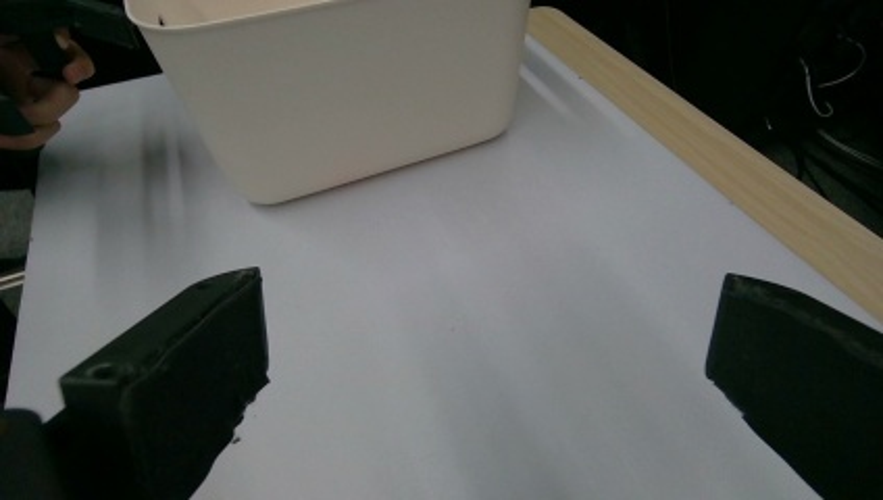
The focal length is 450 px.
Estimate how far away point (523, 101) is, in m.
0.438
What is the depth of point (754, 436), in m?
0.240
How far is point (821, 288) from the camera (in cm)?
29.8
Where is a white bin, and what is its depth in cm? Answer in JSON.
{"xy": [336, 88], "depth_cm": 29.4}
